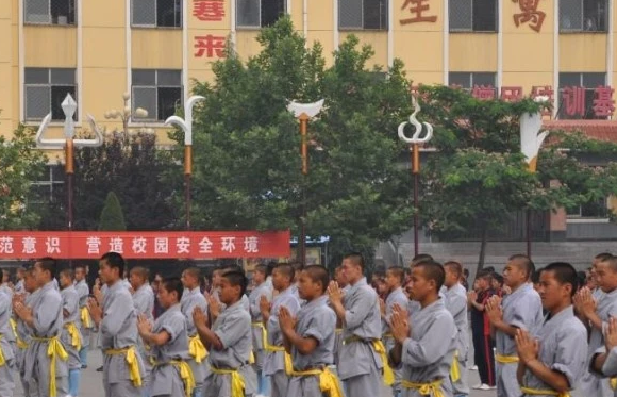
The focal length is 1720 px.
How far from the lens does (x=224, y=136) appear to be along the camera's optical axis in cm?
4011

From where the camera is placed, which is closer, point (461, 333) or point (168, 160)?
point (461, 333)

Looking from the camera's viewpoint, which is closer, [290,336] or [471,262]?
[290,336]

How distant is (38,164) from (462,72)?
15758 mm

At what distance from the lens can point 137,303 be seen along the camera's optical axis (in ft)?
55.7

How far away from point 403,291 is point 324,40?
3465 cm

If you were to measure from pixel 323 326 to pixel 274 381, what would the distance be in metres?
2.71

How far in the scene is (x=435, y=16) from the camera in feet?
175

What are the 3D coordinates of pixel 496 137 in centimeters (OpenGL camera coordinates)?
(449, 145, -4151)

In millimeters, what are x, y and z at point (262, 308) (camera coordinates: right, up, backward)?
(-386, -915, -14351)

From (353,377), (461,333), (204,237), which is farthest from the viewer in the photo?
(204,237)

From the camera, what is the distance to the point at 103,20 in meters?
51.8

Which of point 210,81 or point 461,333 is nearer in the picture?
point 461,333

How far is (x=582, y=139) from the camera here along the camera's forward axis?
41.6 m

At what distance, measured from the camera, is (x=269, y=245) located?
3286 cm

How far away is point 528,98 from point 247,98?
661cm

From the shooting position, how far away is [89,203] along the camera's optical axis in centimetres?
4384

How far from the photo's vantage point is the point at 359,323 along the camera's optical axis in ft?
51.1

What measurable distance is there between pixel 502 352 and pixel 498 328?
305cm

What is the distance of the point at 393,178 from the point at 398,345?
29.4m

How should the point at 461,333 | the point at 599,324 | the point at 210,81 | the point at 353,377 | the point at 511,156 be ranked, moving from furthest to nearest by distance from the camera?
the point at 210,81 > the point at 511,156 > the point at 461,333 > the point at 353,377 > the point at 599,324

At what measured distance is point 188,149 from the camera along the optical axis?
106 ft

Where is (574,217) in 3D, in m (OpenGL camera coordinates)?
(7.83, -0.57, -51.00)
